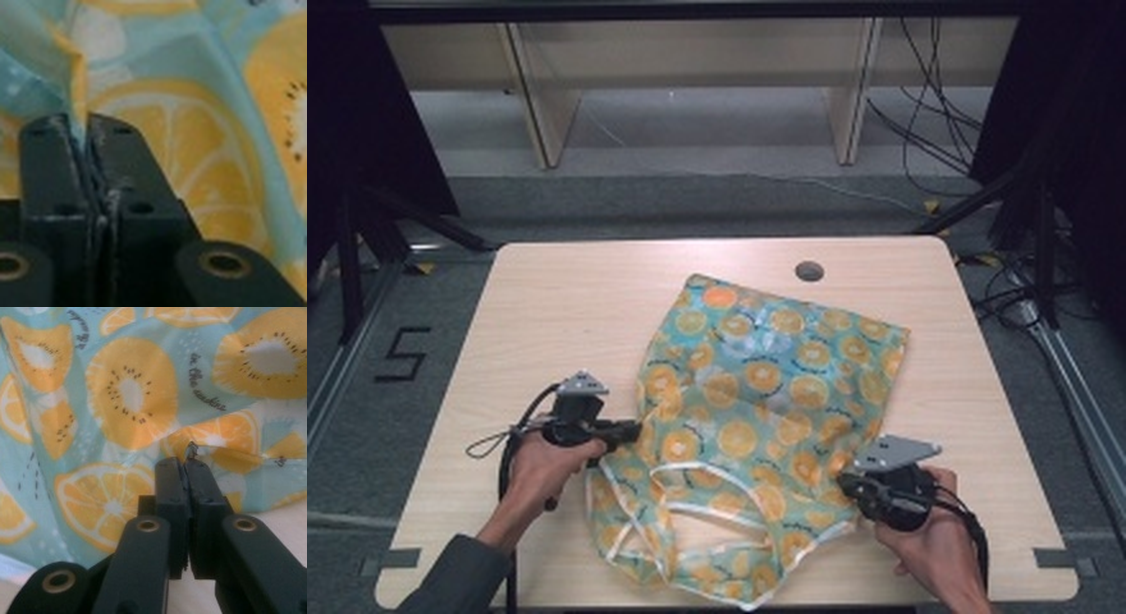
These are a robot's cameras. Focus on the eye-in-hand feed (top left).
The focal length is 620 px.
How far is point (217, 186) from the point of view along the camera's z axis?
0.410 ft

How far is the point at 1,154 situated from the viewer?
0.10 m

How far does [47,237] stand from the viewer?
7.8cm

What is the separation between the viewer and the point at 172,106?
0.418 ft

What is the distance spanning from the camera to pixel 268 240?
0.404 ft

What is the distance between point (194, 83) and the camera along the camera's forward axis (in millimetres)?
130

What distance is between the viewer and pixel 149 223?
0.260 feet

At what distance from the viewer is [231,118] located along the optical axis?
5.09 inches

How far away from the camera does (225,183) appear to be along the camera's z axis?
125 mm
